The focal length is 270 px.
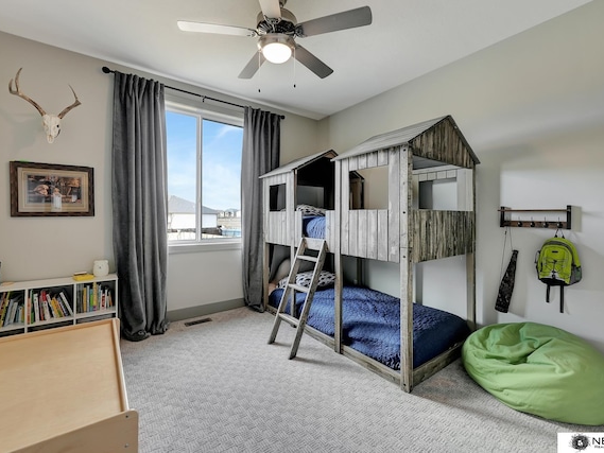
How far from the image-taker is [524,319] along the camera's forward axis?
2.44m

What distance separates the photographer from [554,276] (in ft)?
7.06

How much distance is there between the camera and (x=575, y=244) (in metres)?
2.18

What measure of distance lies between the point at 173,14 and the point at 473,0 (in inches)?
89.5

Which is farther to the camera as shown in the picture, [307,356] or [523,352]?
[307,356]

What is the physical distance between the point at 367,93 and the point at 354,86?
12.1 inches

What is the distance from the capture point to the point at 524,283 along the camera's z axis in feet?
8.01

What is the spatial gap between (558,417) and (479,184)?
188cm

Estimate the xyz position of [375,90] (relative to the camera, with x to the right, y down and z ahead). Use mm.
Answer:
(922, -1719, 3488)

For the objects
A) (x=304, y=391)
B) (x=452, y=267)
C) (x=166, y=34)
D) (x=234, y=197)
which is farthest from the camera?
(x=234, y=197)

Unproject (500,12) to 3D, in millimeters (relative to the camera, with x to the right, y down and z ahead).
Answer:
(1538, -1665, 2162)

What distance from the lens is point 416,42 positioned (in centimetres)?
253

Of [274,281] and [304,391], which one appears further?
[274,281]

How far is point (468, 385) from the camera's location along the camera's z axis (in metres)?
2.10

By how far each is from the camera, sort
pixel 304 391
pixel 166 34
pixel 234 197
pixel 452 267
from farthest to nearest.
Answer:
pixel 234 197
pixel 452 267
pixel 166 34
pixel 304 391

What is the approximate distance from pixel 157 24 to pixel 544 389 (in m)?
3.85

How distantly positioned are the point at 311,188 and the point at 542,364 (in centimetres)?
321

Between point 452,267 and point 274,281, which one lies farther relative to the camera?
point 274,281

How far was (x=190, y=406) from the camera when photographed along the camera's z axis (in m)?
1.81

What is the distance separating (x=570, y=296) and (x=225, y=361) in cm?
286

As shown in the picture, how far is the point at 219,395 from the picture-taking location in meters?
1.93

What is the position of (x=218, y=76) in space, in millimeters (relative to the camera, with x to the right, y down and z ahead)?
(-961, -1704, 3097)

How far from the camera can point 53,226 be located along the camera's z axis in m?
2.55
